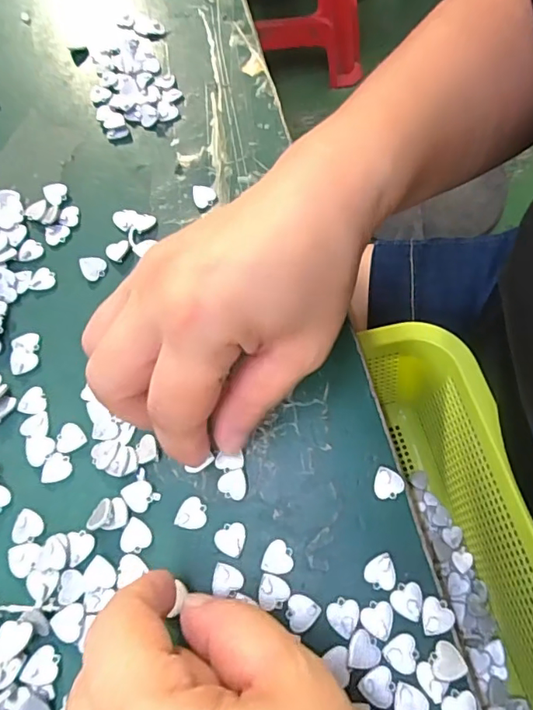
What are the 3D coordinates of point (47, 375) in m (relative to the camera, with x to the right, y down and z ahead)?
(-0.099, 0.008, 0.251)

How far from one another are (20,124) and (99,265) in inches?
4.65

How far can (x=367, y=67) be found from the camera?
141.2cm

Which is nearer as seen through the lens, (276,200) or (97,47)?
(276,200)

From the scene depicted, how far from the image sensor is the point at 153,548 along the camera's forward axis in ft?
0.727

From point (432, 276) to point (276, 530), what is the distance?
222mm

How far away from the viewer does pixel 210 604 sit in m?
0.189

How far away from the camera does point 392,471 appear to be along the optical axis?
0.217 meters

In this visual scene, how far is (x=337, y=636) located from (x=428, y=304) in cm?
21.9

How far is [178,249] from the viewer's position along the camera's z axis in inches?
6.92

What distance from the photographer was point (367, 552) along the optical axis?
211 millimetres

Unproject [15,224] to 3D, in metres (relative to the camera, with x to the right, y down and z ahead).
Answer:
(-0.129, -0.069, 0.277)

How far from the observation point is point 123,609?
6.51 inches

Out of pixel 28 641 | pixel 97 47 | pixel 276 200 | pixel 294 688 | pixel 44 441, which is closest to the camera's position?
pixel 294 688

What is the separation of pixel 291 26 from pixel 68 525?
117.2cm

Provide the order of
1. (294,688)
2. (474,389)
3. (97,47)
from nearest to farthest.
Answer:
1. (294,688)
2. (474,389)
3. (97,47)

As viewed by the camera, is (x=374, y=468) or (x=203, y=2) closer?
(x=374, y=468)

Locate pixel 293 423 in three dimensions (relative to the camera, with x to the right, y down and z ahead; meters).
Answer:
(0.013, 0.029, 0.230)

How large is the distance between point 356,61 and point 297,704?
1.345 meters

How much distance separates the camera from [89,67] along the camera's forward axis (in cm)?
31.3

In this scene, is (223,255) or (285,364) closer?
(223,255)

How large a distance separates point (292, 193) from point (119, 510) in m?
0.145

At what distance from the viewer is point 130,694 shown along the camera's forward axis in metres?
0.142
